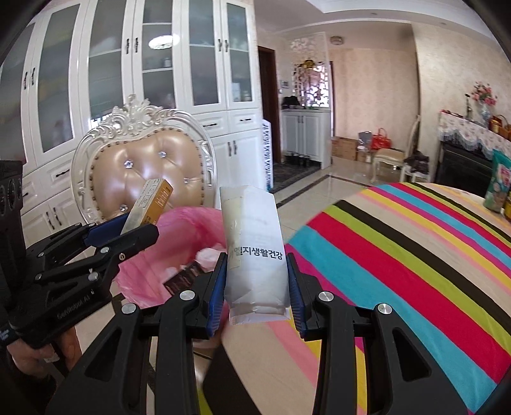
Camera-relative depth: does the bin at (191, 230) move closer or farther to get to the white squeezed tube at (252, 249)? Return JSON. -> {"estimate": "closer"}
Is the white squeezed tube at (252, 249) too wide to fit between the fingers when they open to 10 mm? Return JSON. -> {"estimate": true}
